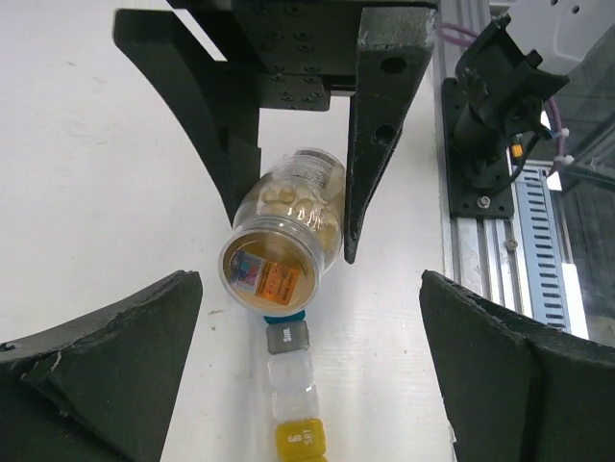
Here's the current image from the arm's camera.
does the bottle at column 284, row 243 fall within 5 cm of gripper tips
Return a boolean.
true
